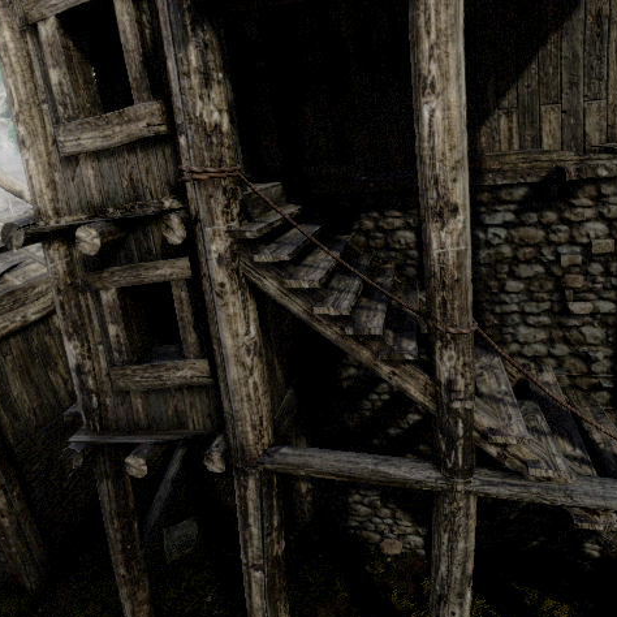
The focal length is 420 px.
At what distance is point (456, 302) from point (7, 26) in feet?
17.4

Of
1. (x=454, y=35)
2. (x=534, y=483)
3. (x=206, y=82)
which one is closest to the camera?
(x=454, y=35)

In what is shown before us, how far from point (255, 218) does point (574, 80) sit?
415cm

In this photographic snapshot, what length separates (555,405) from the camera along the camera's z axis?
5.42m

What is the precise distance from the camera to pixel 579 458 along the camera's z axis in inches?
188

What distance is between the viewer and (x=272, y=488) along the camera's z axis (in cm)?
526

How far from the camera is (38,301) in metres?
8.95

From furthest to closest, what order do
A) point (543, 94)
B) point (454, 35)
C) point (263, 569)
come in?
1. point (263, 569)
2. point (543, 94)
3. point (454, 35)

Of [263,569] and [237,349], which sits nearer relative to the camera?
[237,349]

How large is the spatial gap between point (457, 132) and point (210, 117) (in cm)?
224

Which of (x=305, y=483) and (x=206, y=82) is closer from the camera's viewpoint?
(x=206, y=82)

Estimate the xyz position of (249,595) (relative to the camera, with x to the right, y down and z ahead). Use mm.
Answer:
(-757, 3689, 5800)

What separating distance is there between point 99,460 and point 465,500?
4.66 meters

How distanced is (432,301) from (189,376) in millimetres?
2970

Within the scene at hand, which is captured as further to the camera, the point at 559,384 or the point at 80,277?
the point at 559,384

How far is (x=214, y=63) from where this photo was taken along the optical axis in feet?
12.1

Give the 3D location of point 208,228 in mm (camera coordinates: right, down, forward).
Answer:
(-995, -817, 4153)

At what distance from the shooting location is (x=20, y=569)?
8494 mm

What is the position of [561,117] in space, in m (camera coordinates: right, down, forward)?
(3.12, -2.35, 4.85)

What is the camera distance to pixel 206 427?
5403mm

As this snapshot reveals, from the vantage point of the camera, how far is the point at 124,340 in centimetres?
515

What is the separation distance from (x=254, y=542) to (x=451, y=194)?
4.71 meters

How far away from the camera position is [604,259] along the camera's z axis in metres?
5.33
